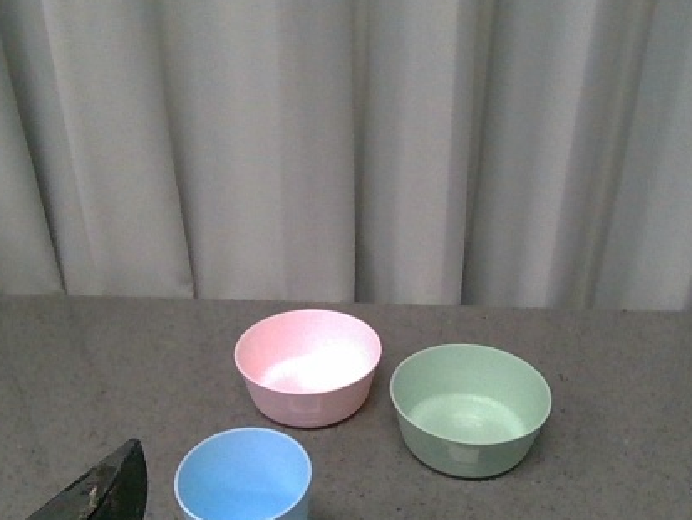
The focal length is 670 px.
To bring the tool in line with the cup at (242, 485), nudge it left.
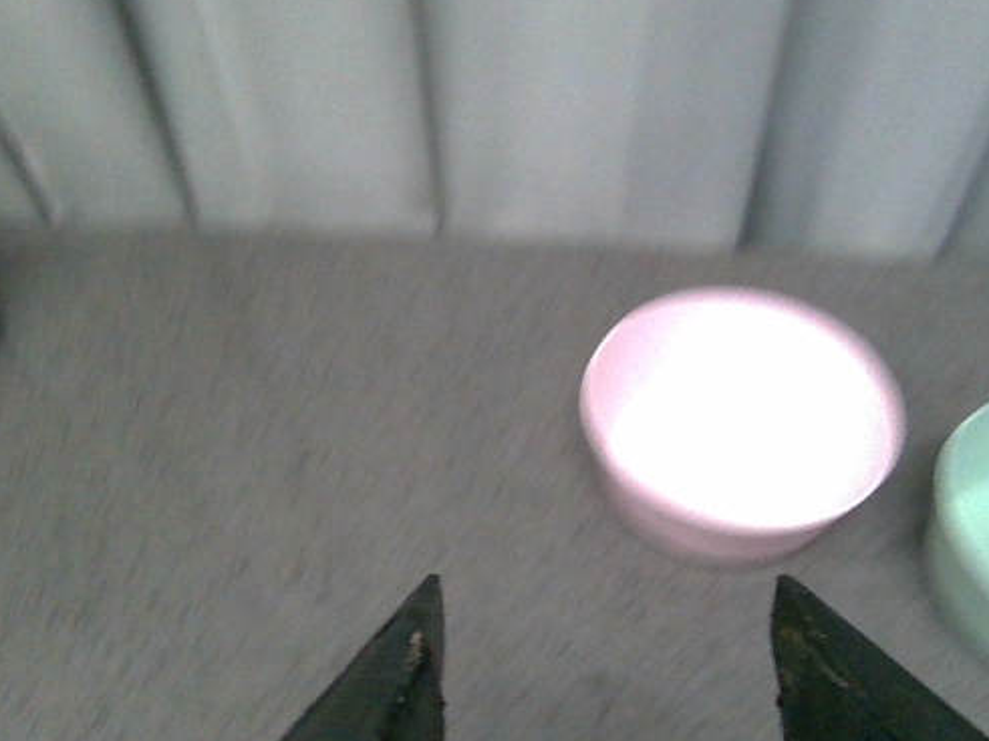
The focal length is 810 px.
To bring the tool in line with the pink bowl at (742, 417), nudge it right.
